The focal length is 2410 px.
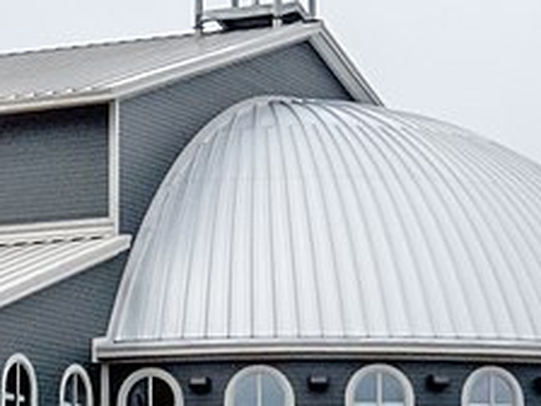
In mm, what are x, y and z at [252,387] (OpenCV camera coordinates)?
(-321, 3273, 42643)

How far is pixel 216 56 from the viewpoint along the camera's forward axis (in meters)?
49.3

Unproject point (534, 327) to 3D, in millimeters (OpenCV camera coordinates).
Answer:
(4795, 2257, 43853)

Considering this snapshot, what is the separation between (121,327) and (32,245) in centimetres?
299

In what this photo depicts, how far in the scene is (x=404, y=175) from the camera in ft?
154

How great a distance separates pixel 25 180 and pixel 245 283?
17.6ft

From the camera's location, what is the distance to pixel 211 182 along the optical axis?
46.4 metres

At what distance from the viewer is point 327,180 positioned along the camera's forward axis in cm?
4607

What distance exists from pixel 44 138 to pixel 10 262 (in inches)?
134

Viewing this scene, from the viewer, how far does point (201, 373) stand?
140ft

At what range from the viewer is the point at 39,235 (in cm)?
4569

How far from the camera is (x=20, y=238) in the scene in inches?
1802

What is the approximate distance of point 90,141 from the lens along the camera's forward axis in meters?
45.8

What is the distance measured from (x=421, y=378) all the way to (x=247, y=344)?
3260 millimetres

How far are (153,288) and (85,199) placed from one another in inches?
102

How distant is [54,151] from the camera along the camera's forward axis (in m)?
46.1

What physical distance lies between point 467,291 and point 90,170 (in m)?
7.54

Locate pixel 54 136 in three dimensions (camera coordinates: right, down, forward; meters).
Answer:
(-4.14, -1.27, 46.09)
